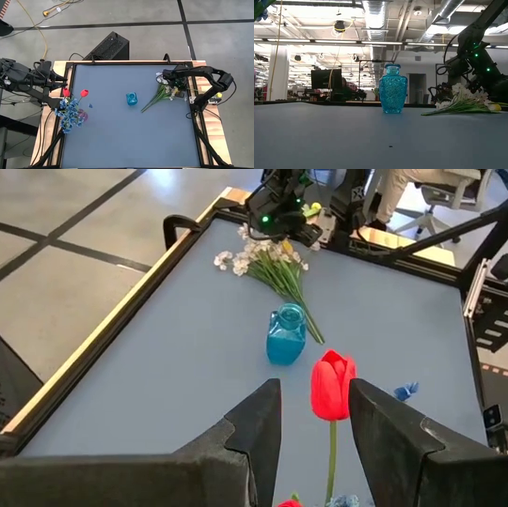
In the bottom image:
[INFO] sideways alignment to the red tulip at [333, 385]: 2 centimeters to the right.
